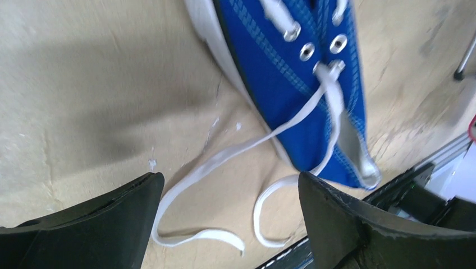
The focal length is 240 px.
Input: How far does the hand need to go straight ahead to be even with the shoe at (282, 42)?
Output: 4.9 centimeters
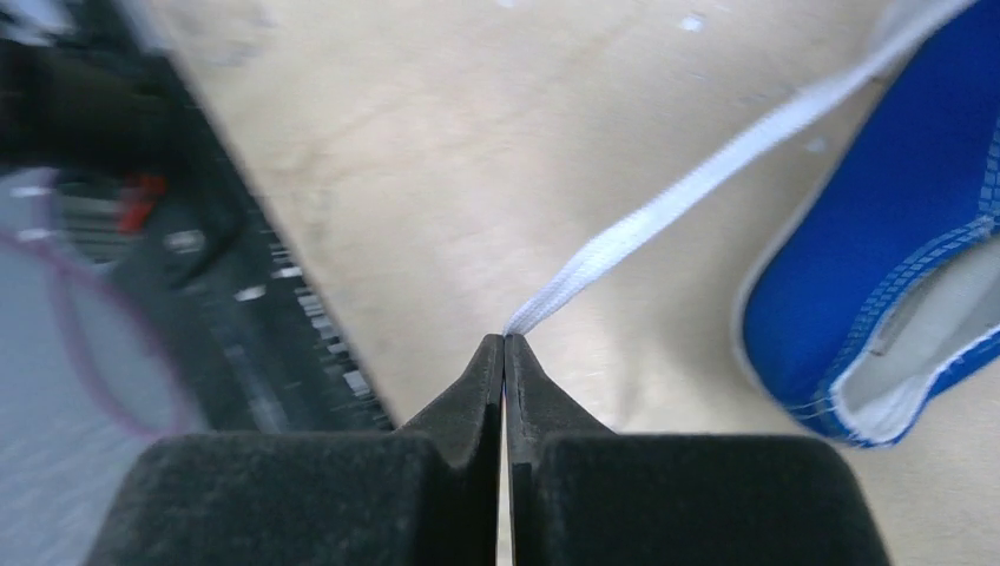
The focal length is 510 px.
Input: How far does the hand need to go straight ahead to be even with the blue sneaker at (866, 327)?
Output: 0.5 centimeters
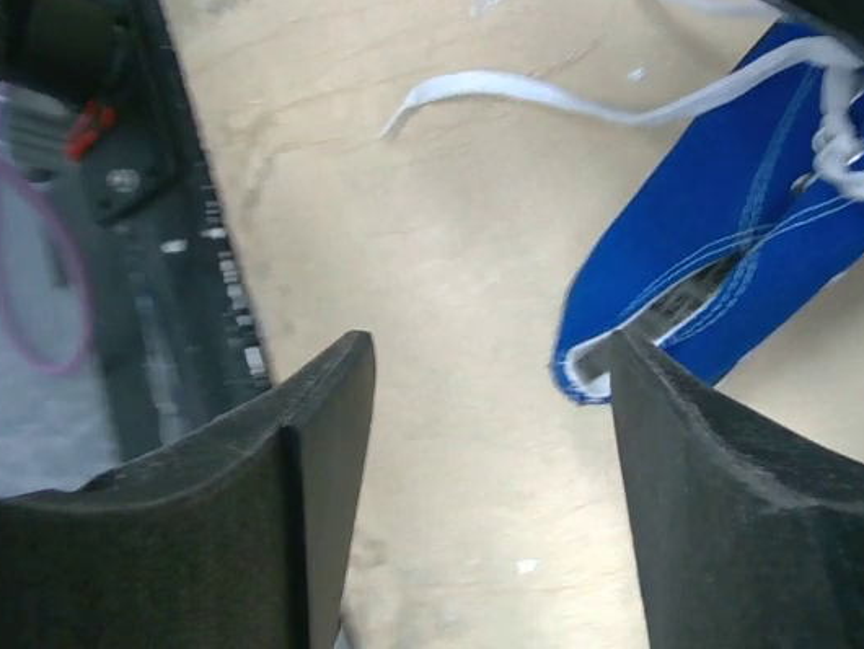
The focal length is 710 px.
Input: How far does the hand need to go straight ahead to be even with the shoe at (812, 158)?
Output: 8.7 centimeters
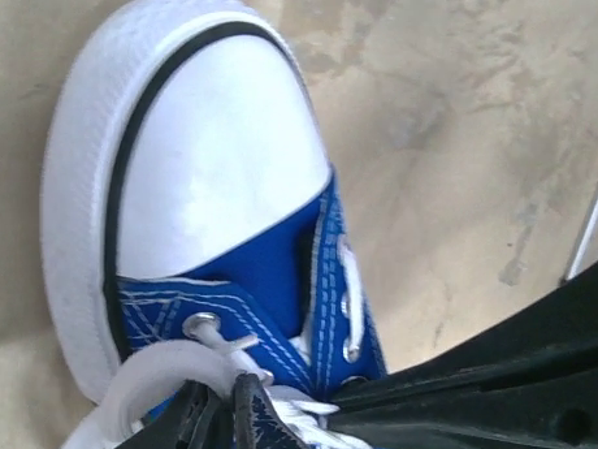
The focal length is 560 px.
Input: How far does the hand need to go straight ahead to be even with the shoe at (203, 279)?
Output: 1.3 centimeters
